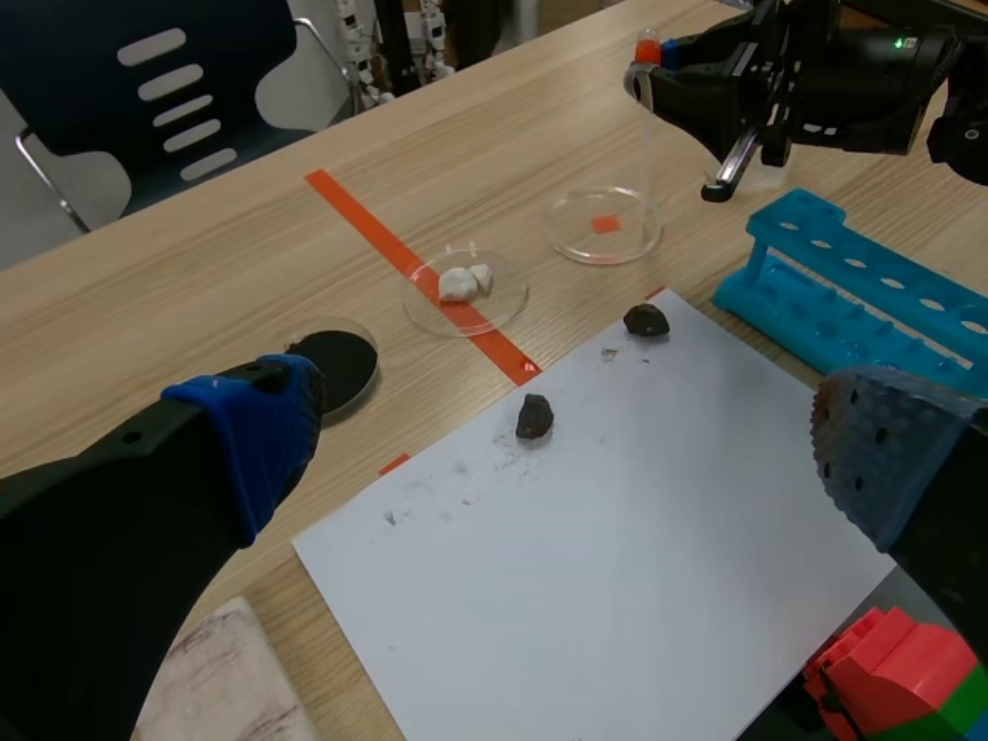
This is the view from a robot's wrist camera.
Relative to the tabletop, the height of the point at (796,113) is 5 inches.
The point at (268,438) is 9 inches above the tabletop.
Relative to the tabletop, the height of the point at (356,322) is 0 inches.
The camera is 12 inches above the tabletop.
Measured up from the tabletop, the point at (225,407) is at 9 inches.
